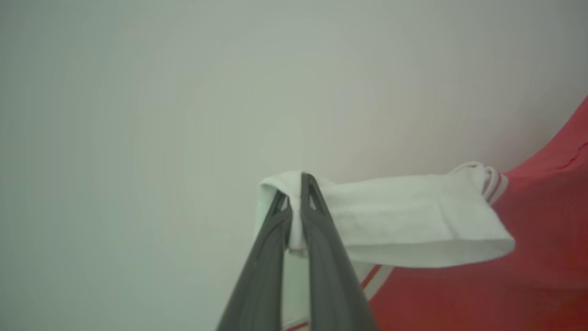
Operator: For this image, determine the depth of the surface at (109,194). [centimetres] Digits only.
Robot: 25.3
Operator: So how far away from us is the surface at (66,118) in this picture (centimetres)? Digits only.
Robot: 23.7
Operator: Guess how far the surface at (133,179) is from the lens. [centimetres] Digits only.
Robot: 25.6
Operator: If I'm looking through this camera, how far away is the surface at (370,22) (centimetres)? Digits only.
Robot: 27.2
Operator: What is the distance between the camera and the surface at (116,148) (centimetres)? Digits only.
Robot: 25.1
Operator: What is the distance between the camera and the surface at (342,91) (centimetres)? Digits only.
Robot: 28.4
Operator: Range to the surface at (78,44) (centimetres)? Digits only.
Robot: 23.0
